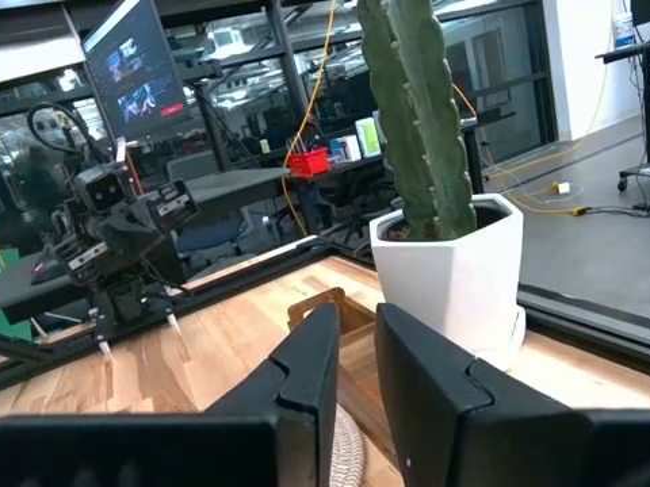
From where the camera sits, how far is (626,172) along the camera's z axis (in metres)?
3.311

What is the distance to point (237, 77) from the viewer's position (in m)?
3.864

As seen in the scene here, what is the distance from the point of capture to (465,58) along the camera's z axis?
456.8 cm

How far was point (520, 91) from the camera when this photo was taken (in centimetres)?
479.3

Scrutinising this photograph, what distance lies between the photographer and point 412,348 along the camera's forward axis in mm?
78

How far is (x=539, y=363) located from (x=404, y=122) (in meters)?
0.234

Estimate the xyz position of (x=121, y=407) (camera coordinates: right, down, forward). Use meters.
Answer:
(-0.231, 0.187, 0.492)

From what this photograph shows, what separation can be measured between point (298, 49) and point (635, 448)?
415.5 centimetres

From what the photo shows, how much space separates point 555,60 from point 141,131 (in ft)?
15.732

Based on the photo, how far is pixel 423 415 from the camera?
71 mm

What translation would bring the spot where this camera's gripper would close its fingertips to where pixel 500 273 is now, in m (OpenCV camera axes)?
(0.135, 0.007, 0.252)

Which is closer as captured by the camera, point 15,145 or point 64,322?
point 64,322

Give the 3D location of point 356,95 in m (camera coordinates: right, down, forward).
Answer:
(0.260, -1.211, 3.571)

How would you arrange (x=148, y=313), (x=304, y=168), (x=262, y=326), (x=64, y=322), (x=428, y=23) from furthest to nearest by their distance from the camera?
(x=304, y=168) → (x=64, y=322) → (x=148, y=313) → (x=262, y=326) → (x=428, y=23)

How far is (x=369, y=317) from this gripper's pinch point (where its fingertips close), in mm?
345

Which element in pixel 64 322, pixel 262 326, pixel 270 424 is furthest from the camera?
pixel 64 322

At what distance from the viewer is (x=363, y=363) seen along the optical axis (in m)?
0.417

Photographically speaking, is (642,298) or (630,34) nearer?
(642,298)

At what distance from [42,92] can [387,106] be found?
4038 mm

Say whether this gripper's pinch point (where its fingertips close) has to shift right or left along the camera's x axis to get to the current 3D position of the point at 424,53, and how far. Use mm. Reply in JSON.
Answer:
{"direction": "right", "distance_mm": 67}

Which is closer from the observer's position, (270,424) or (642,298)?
(270,424)

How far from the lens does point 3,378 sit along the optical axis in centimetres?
65.7

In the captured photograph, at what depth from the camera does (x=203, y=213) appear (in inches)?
45.01

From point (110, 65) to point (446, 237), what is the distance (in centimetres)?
135.5

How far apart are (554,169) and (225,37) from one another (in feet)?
10.831

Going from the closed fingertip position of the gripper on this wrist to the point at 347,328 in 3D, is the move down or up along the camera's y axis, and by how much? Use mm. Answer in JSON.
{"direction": "down", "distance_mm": 76}

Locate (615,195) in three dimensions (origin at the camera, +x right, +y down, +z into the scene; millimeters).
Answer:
(2115, -350, 3176)
